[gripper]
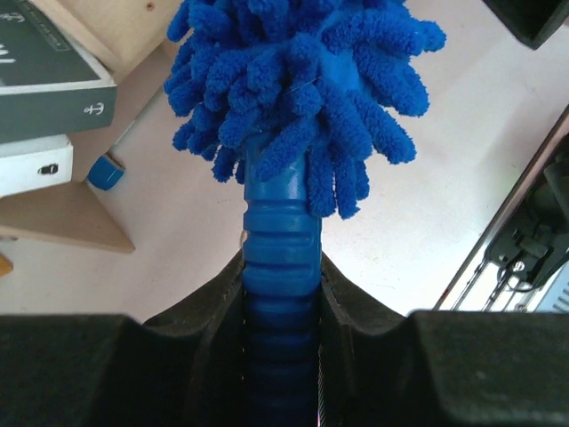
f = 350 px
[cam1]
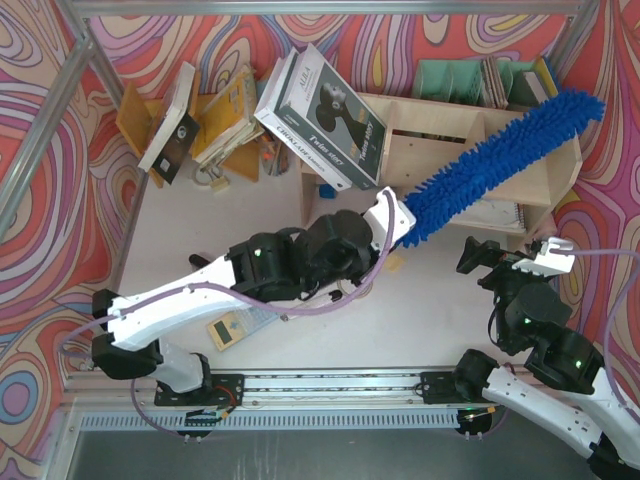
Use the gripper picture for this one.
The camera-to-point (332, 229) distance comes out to 0.485 meters.
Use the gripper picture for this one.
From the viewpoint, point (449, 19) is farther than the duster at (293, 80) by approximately 0.416 meters.
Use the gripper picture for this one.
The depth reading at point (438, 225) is 0.459 meters.
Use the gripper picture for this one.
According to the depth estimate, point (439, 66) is 0.501 meters from the camera.
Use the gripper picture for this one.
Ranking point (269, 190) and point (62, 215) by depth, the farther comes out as point (62, 215).
